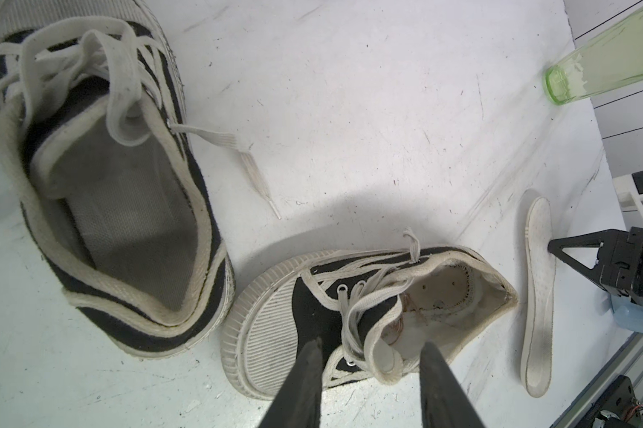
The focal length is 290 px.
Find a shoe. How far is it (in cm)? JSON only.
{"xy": [377, 302], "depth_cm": 19.1}
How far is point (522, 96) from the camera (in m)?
0.417
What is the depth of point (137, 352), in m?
0.162
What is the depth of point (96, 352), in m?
0.189
